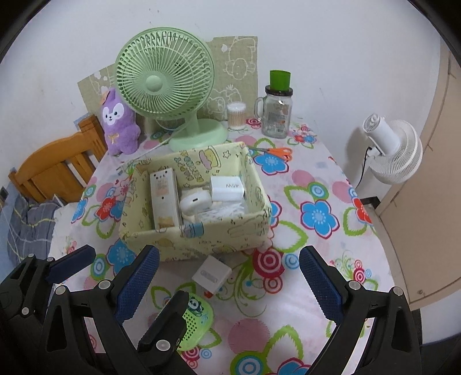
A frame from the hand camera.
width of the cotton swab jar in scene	5.1 cm
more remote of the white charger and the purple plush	The purple plush
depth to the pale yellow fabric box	21.1 cm
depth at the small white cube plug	23.2 cm
